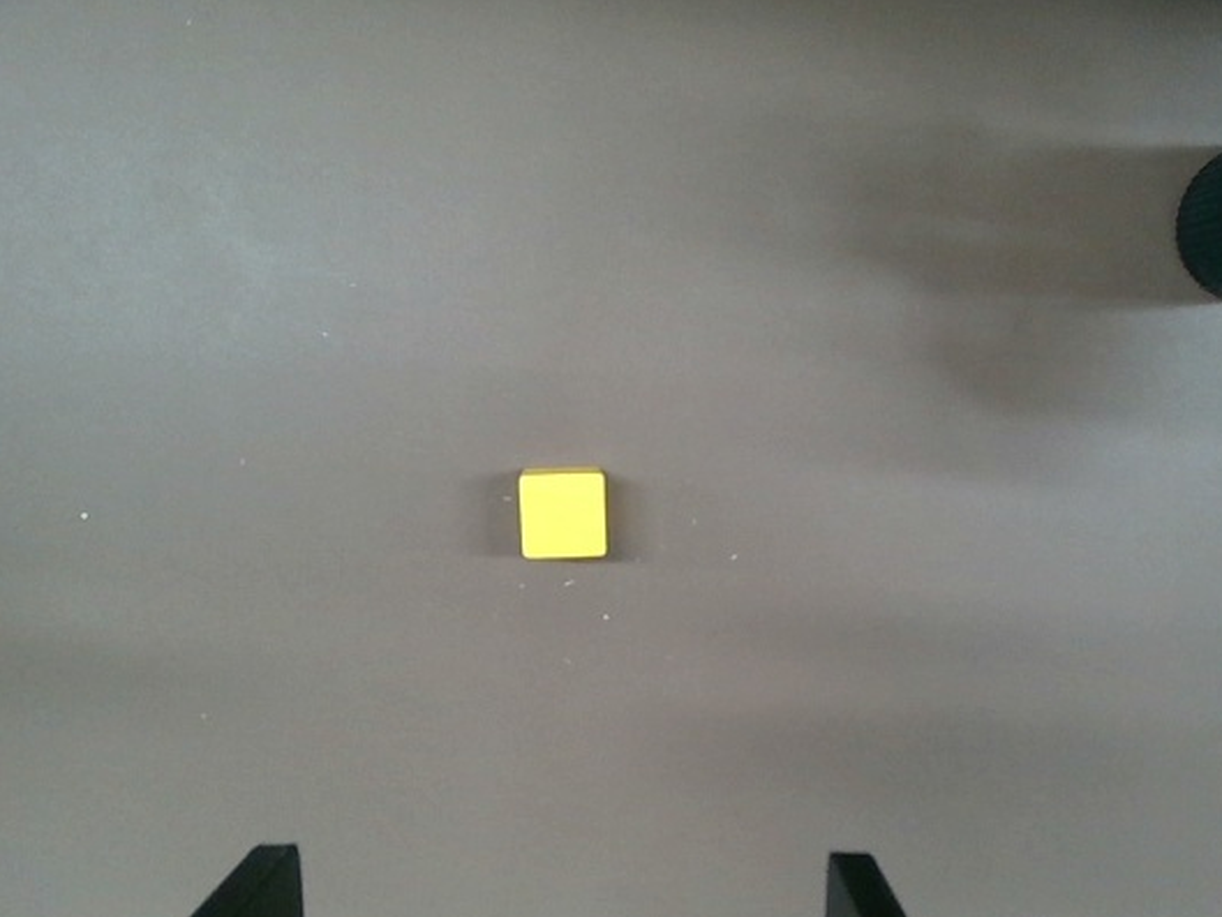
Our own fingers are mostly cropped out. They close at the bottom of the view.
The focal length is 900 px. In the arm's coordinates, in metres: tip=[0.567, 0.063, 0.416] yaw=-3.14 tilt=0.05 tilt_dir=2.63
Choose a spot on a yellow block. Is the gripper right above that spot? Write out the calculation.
Yellow block: pixel (562, 500)
Where the gripper would land: (582, 562)
Gap right in the image ≈ -0.011 m
Gap up in the image ≈ 0.037 m
Image right, in the arm's axes = (cos(yaw), sin(yaw)) = (cos(-3.14), sin(-3.14)) = (-1.000, -0.002)
Image up, in the arm's axes = (-sin(yaw), cos(yaw)) = (0.002, -1.000)
Move = gap right · image right + gap up · image up = -0.011 · (-1.000, -0.002) + 0.037 · (0.002, -1.000) = (0.011, -0.037) m
Goal = tip + move = (0.567, 0.063) + (0.011, -0.037) = (0.578, 0.026) m
Length of the move = √(0.011² + (-0.037)²) = 0.039 m
Lined up (within 0.02 m)? 0.039 ≥ 0.02, so no
